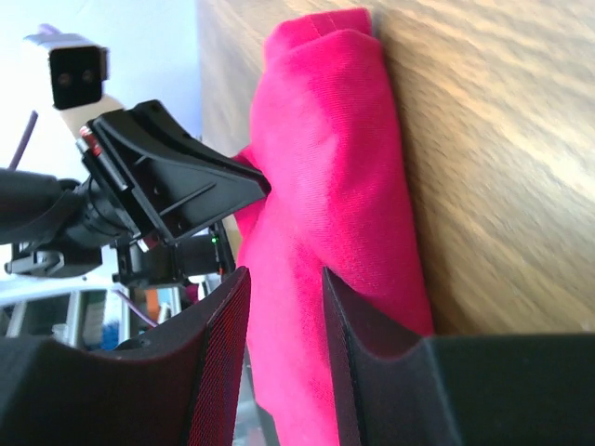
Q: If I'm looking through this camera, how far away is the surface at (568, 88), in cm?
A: ~6.9 cm.
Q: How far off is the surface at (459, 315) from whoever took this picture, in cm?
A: ~10.4 cm.
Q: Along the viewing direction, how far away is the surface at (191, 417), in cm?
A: ~6.9 cm.
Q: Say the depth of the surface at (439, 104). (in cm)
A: ~10.0 cm.
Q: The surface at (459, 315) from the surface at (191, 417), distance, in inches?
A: ~3.0 in.
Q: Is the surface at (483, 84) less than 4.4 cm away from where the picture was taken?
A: No.
